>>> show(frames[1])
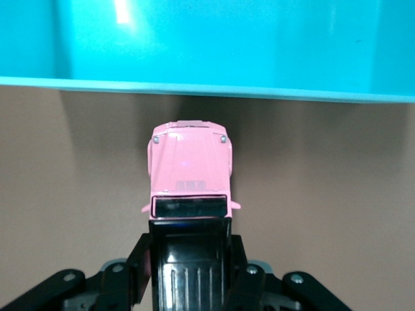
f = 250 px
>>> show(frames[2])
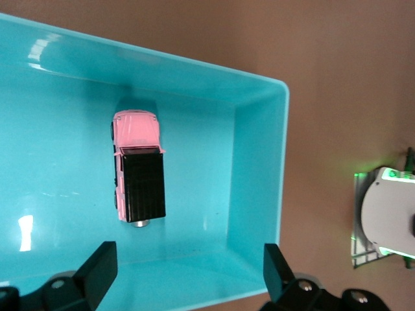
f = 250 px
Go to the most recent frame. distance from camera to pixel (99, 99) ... 0.29 metres.
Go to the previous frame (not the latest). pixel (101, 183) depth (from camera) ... 0.24 metres.
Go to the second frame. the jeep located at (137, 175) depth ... 0.27 metres.
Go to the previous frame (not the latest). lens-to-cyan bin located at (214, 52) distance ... 0.23 metres.
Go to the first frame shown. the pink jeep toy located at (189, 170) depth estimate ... 0.14 metres.
